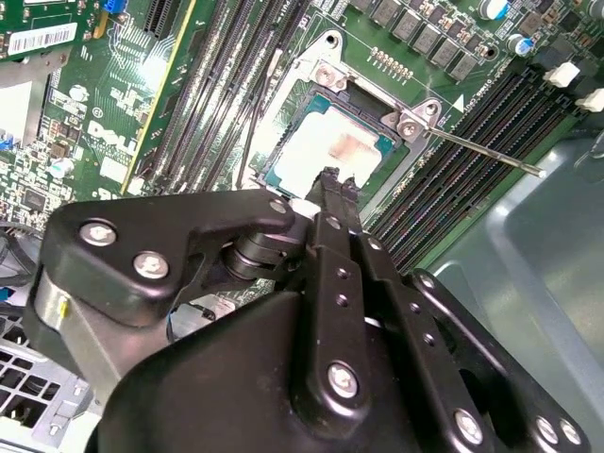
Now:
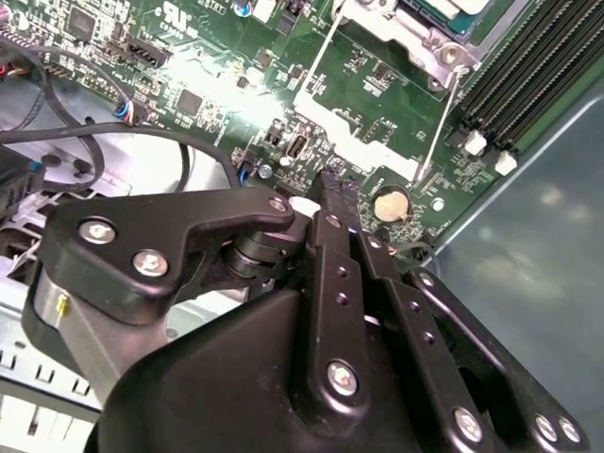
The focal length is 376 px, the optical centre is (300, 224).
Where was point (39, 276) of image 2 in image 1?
on the gripper
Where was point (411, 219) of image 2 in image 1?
hidden
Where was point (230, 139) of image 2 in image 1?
hidden
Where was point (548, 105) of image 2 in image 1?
[414, 263]
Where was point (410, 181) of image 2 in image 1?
hidden
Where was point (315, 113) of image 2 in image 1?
hidden
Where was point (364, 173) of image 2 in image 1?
hidden
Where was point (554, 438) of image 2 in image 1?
on the gripper
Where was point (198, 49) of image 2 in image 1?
hidden
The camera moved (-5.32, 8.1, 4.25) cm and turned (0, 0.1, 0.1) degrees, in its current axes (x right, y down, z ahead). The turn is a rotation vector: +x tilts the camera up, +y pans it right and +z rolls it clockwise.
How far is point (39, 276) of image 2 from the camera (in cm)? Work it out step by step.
Same point in image 1: it moves with the camera, so can't triangulate
Estimated depth ≈ 7.3 cm
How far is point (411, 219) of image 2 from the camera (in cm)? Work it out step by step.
Same point in image 1: hidden, so can't triangulate
Estimated depth ≈ 22.2 cm
